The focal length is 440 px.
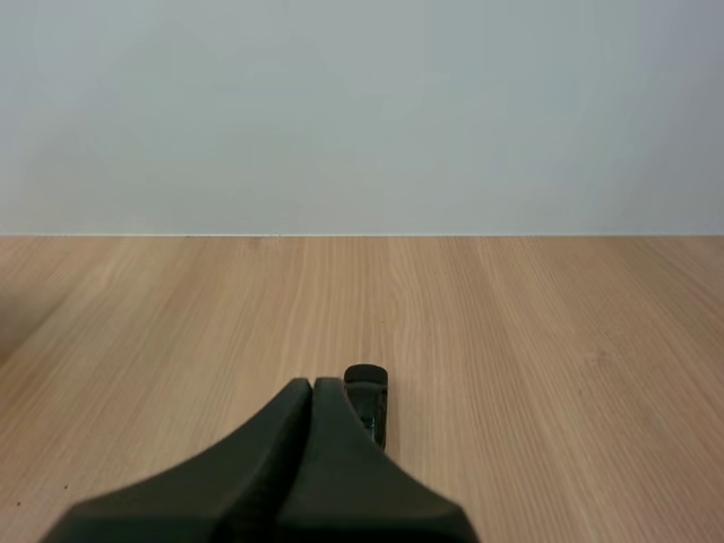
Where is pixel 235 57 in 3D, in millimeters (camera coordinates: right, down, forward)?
(-101, -171, 340)

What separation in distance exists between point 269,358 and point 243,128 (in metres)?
0.201

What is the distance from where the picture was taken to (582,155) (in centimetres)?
38.7

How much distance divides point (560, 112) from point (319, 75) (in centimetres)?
20.2

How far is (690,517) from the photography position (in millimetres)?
213

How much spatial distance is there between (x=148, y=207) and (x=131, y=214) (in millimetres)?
20

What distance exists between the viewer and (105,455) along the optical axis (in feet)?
0.792

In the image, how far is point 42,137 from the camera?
379 millimetres

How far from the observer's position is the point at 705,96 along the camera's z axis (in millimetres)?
358

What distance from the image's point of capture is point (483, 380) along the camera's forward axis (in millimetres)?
285

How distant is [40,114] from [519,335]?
43.0 centimetres

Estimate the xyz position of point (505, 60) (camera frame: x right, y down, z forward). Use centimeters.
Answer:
(11.0, -16.9, 34.1)

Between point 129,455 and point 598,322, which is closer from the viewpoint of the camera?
point 129,455

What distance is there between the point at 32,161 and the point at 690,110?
576mm

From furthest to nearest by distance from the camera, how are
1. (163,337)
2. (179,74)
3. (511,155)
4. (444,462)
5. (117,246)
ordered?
1. (117,246)
2. (511,155)
3. (179,74)
4. (163,337)
5. (444,462)

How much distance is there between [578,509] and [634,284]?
22.4 cm

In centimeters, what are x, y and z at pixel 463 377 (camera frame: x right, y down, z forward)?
(6.4, 6.6, 28.7)

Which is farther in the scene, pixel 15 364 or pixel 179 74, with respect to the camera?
pixel 179 74

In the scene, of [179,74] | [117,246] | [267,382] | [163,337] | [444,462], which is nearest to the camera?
[444,462]

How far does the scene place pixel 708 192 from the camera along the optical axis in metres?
0.408

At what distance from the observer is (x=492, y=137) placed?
37.9 centimetres

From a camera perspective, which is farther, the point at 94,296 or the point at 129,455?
the point at 94,296

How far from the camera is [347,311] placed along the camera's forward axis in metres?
0.342
